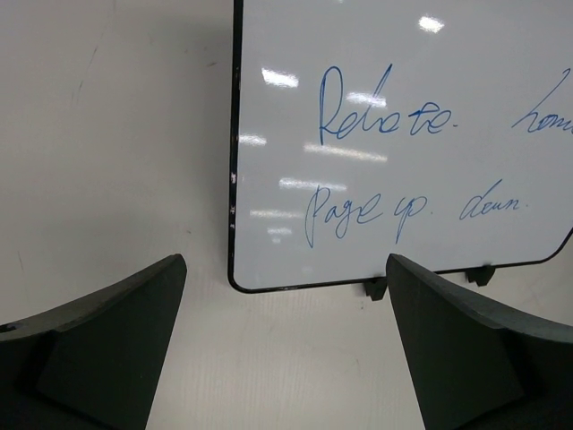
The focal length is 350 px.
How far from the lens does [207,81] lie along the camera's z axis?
37.0 cm

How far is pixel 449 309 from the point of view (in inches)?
3.63

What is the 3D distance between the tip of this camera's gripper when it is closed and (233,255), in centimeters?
17.3

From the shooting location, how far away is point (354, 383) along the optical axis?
1.302 feet

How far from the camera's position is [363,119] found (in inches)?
10.79

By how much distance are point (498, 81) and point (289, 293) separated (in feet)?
0.90

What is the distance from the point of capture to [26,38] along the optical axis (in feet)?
1.07

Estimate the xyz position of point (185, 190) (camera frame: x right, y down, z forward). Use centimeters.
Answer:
(-10.5, -3.1, 35.8)

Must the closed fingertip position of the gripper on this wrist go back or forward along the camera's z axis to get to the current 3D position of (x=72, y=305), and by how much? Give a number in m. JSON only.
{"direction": "back", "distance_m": 0.060}

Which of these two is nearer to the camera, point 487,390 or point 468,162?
point 487,390

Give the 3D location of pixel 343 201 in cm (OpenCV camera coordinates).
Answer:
(4.9, -1.7, 31.2)

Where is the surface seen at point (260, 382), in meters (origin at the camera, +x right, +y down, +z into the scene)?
(-0.029, 0.170, 0.369)

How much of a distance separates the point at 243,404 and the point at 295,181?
24.1 centimetres

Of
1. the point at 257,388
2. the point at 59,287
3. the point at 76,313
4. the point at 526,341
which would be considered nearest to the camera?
the point at 526,341

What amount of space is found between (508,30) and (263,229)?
24.6 cm

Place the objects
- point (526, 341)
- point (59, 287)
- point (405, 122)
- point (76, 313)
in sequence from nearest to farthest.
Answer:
1. point (526, 341)
2. point (76, 313)
3. point (405, 122)
4. point (59, 287)

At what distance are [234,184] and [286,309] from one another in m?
0.17

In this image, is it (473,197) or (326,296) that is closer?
(473,197)

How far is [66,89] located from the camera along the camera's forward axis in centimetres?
33.3

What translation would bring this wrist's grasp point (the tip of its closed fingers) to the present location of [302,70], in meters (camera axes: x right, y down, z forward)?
(0.011, -0.121, 0.093)

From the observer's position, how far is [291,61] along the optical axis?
9.33 inches

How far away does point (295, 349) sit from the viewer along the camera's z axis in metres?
0.38

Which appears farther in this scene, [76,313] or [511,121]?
[511,121]

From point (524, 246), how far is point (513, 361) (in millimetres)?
425

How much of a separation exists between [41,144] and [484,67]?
393 millimetres

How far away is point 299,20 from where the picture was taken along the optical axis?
0.23 meters

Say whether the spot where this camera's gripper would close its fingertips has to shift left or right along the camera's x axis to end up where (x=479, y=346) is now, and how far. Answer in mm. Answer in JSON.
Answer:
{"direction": "right", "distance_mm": 45}
